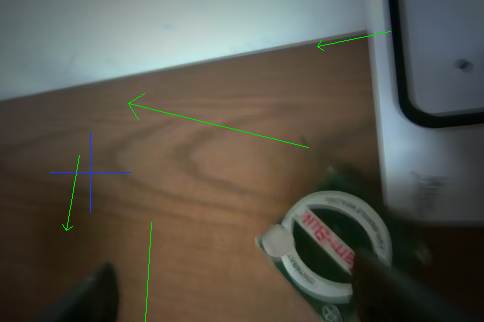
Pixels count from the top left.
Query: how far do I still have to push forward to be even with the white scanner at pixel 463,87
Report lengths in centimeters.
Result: 6.0 cm
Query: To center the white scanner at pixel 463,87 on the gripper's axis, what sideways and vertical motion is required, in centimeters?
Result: Right: 9.6 cm, up: 4.6 cm
